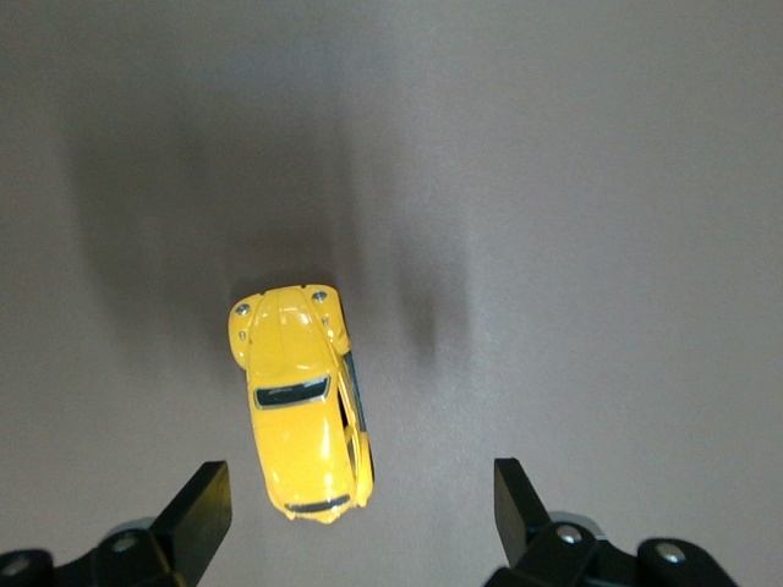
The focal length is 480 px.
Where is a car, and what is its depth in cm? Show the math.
Pixel: (289, 339)
Edge pixels: (277, 289), (332, 521)
Size in the image = sqrt((332 - 277)^2 + (521 - 289)^2) = 238 px
True size ≈ 9.1 cm
Distance from the camera = focal length * true size / size in the image = 480 * 9.1 / 238 = 18.4 cm
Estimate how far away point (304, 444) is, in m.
0.169
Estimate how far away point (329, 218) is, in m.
0.199
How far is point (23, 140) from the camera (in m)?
0.187
